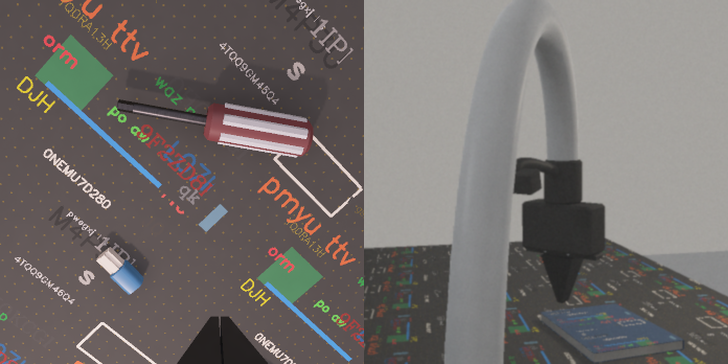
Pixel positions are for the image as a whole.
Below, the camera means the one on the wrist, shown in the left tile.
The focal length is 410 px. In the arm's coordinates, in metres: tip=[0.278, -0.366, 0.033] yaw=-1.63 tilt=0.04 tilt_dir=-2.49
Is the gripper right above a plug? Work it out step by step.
Plug: at (120, 271)
Going straight down, the gripper lands at: (210, 223)
Offset right in the picture ≈ -0.062 m
Offset up in the picture ≈ -0.031 m
Picture right, in the arm's axes = (cos(yaw), sin(yaw)) = (cos(-1.63), sin(-1.63)) = (-0.059, -0.998)
Picture up, in the arm's axes = (-sin(yaw), cos(yaw)) = (0.998, -0.059)
Move = offset right × picture right + offset up × picture up = -0.062 × (-0.059, -0.998) + (-0.031) × (0.998, -0.059) = (-0.027, 0.064) m
Target = tip + move = (0.278, -0.366) + (-0.027, 0.064) = (0.251, -0.302) m
Length of the move = √((-0.027)² + 0.064²) = 0.069 m
Lined up (within 0.02 m)? 0.069 ≥ 0.02, so no
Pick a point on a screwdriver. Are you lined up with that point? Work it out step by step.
Screwdriver: at (240, 126)
Going straight down, the gripper lands at: (210, 223)
Offset right in the picture ≈ 0.017 m
Offset up in the picture ≈ 0.072 m
Picture right, in the arm's axes = (cos(yaw), sin(yaw)) = (cos(-1.63), sin(-1.63)) = (-0.059, -0.998)
Picture up, in the arm's axes = (-sin(yaw), cos(yaw)) = (0.998, -0.059)
Move = offset right × picture right + offset up × picture up = 0.017 × (-0.059, -0.998) + 0.072 × (0.998, -0.059) = (0.071, -0.021) m
Target = tip + move = (0.278, -0.366) + (0.071, -0.021) = (0.349, -0.387) m
Length of the move = √(0.071² + (-0.021)²) = 0.074 m
Lined up (within 0.02 m)? 0.074 ≥ 0.02, so no
